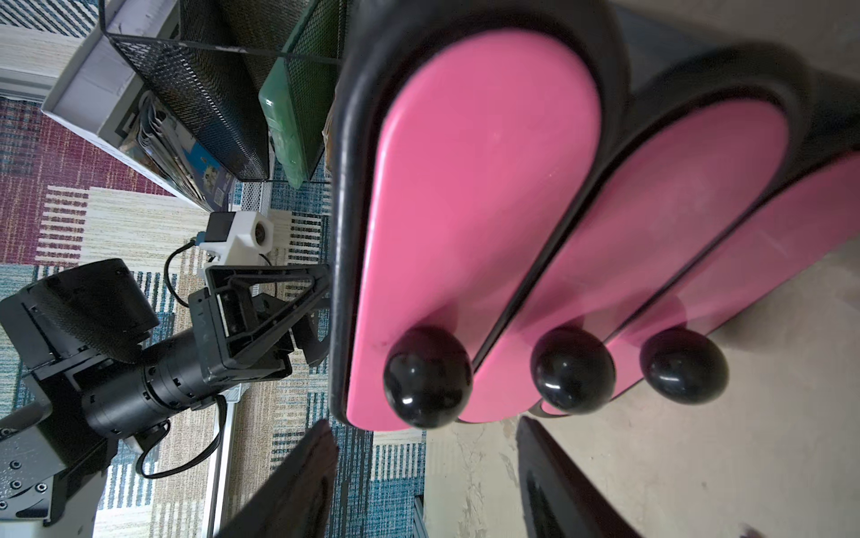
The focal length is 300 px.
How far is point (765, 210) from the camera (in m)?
0.093
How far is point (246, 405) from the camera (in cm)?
61.4
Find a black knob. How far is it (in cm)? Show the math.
Pixel: (428, 366)
Endpoints: (384, 384), (471, 370)
Size in pixels = √((471 - 384)² + (384 - 370)²) = 88 px
Actual size ≈ 2.9 cm
Depth = focal length · actual size / size in pixels = 300 · 2.9 / 88 = 9.9 cm
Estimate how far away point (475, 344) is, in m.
0.119
